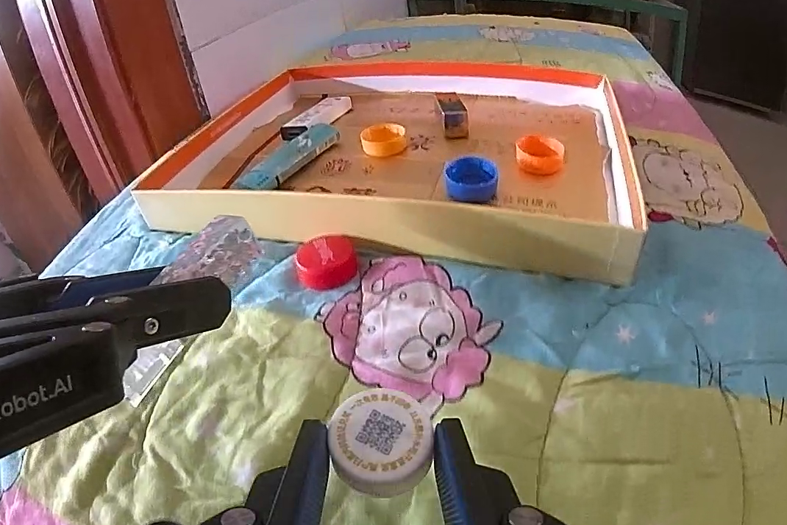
For my lab report, what is the width of the red cap at (324,261)? Give it in m. Answer in JSON. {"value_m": 0.030}
What's the depth of the QR code at (378,431) in this frame? Give it in m. Answer in JSON. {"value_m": 0.121}
distance from camera to the red cap at (324,261)? Give it in m. Answer in JSON. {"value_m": 0.211}
